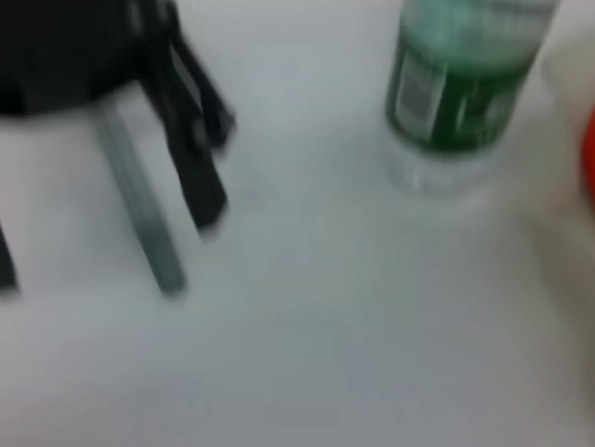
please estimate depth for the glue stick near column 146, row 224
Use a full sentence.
Relative to the camera, the glue stick near column 146, row 224 sits at a depth of 0.321 m.
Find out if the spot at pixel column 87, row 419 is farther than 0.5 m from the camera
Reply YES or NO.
NO
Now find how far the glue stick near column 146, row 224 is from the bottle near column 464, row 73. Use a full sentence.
A string stretched from the bottle near column 464, row 73 to the glue stick near column 146, row 224 would measure 0.158 m.
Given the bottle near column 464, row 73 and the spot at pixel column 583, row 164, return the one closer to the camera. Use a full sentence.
Out of the bottle near column 464, row 73 and the spot at pixel column 583, row 164, closest to the camera is the bottle near column 464, row 73.
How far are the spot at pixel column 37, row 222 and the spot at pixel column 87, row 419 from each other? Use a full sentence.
In the real scene, the spot at pixel column 37, row 222 and the spot at pixel column 87, row 419 are separated by 0.104 m, point to point.
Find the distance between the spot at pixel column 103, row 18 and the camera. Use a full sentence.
The z-distance from the camera to the spot at pixel column 103, row 18 is 0.220 m.
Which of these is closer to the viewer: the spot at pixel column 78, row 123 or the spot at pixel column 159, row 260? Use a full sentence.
Between the spot at pixel column 78, row 123 and the spot at pixel column 159, row 260, the lens is nearest to the spot at pixel column 159, row 260.
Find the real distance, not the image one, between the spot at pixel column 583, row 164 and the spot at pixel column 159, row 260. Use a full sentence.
The spot at pixel column 583, row 164 and the spot at pixel column 159, row 260 sit about 0.202 m from each other.
